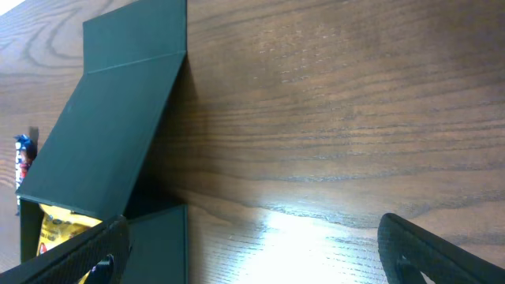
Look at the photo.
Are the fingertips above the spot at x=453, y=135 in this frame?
No.

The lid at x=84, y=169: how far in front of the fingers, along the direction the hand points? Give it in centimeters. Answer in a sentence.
Measured along the approach axis, the fingertips are short of the lid at x=84, y=169 by 15.4 centimeters.

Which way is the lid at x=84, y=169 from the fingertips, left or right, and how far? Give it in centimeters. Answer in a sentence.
The lateral move that lines the hand up with the lid at x=84, y=169 is 17.2 centimeters left.

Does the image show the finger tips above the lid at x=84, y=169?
No.

